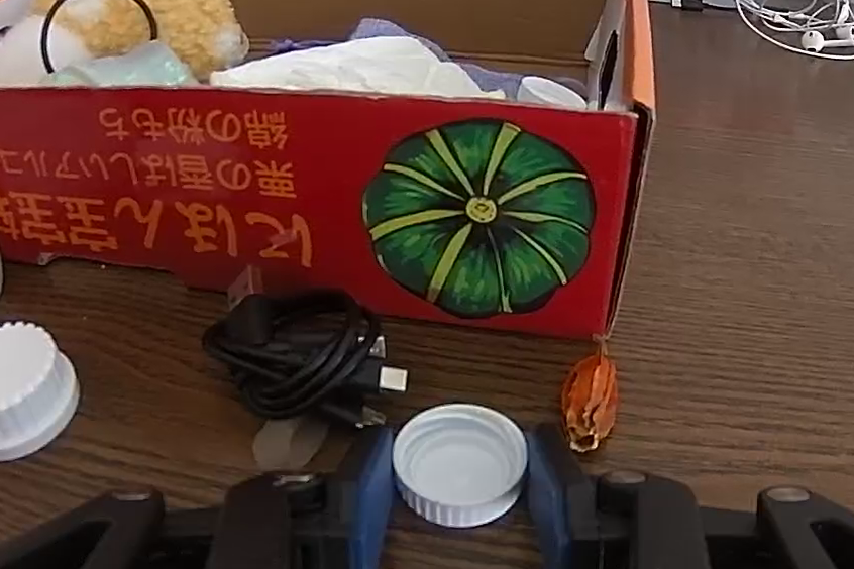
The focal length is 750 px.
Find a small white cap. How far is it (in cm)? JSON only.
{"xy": [455, 456], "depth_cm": 14.9}
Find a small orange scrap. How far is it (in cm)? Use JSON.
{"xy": [590, 396], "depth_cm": 17.7}
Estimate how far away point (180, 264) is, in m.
0.221
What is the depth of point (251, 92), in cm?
18.0
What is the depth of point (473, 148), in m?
0.178
